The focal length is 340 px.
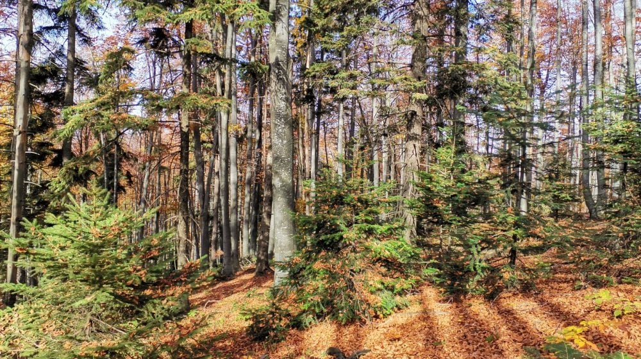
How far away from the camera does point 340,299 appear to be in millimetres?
6109

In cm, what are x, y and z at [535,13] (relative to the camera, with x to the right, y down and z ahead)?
(1027, -792, 1608)

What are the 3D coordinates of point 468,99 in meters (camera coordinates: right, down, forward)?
(4.58, -2.47, 10.44)

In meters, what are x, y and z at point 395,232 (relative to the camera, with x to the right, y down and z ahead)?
(1.41, 1.00, 6.38)

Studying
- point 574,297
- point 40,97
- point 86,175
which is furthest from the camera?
point 40,97

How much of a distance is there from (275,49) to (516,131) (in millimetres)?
5540

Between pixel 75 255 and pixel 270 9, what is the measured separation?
23.2 ft

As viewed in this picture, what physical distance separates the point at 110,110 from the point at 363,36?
8.87 meters

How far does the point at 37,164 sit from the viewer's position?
13391 mm

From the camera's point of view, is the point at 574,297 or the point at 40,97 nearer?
the point at 574,297

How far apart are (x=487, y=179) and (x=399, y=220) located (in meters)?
1.81

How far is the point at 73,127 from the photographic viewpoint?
28.7 feet

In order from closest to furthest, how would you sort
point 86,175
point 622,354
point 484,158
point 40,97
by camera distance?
point 622,354 → point 484,158 → point 86,175 → point 40,97

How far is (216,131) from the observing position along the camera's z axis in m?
16.7

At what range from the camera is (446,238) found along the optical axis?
7.90 m

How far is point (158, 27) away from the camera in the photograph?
9852 mm

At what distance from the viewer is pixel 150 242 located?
406cm

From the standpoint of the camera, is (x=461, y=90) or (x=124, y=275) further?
(x=461, y=90)

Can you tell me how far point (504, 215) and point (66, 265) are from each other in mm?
6210

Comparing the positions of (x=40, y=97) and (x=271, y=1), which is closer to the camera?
(x=271, y=1)

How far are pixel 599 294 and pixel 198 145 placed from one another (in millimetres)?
10213

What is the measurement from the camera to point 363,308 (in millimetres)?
6043

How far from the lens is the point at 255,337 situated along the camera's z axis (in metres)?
6.22
